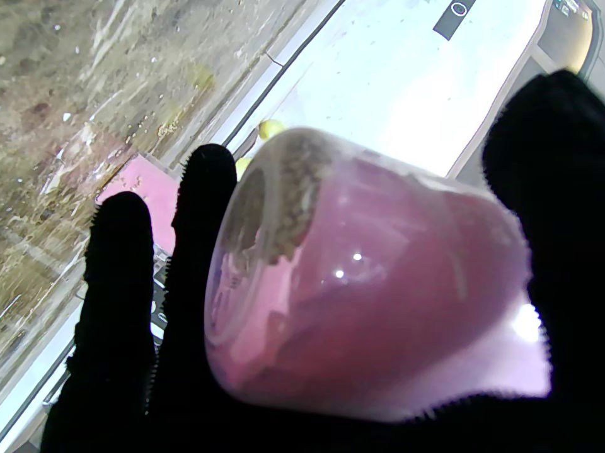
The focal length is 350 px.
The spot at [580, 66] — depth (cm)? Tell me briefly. It's 67.9 cm away.
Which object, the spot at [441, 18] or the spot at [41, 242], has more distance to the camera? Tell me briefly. Probably the spot at [441, 18].
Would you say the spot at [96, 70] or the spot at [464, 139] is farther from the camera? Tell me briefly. That would be the spot at [464, 139].
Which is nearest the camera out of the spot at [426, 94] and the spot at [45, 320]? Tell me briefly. Closer: the spot at [45, 320]
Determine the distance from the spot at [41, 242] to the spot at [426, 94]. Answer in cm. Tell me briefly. Looks like 57.9 cm.
